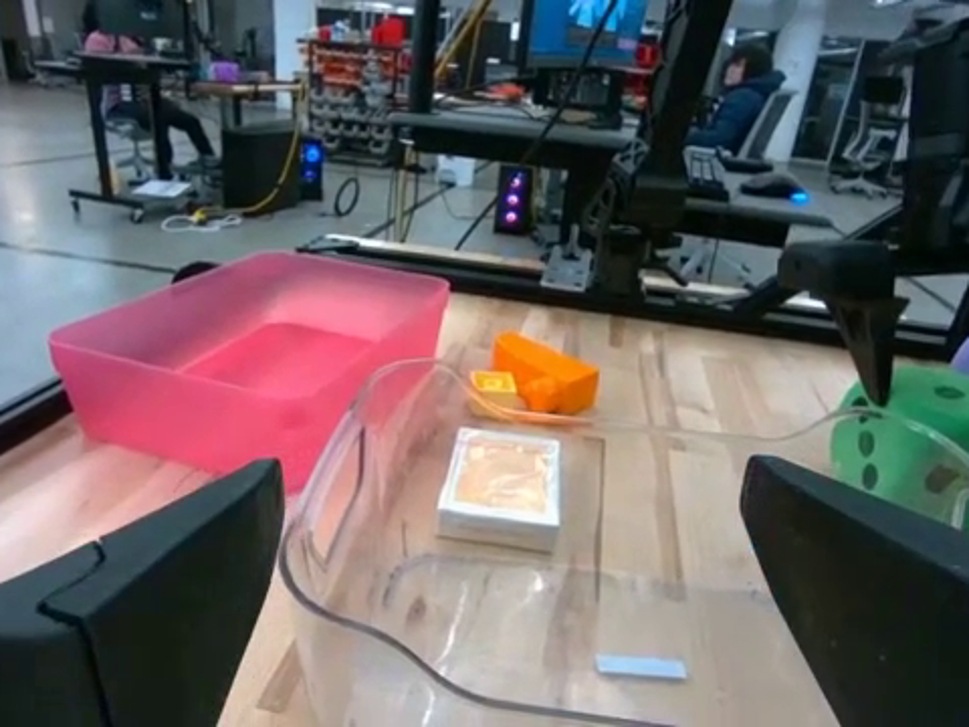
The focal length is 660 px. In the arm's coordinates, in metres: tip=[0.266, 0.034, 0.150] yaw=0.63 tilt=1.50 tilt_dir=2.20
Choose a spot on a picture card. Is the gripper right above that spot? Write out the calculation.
Picture card: pixel (501, 485)
Spot straight below the gripper: below the image
Error right in the image ≈ 0.022 m
Error up in the image ≈ 0.220 m
Image right, in the arm's axes = (cos(yaw), sin(yaw)) = (cos(0.63), sin(0.63)) = (0.808, 0.589)
Image up, in the arm's axes = (-sin(yaw), cos(yaw)) = (-0.589, 0.808)
Move = error right * image right + error up * image up = 0.022 * (0.808, 0.589) + 0.220 * (-0.589, 0.808) = (-0.112, 0.191) m
Target = tip + move = (0.266, 0.034) + (-0.112, 0.191) = (0.154, 0.225) m
Length of the move = sqrt((-0.112)^2 + 0.191^2) = 0.221 m
Lined up (within 0.02 m)? 0.221 >= 0.02, so no
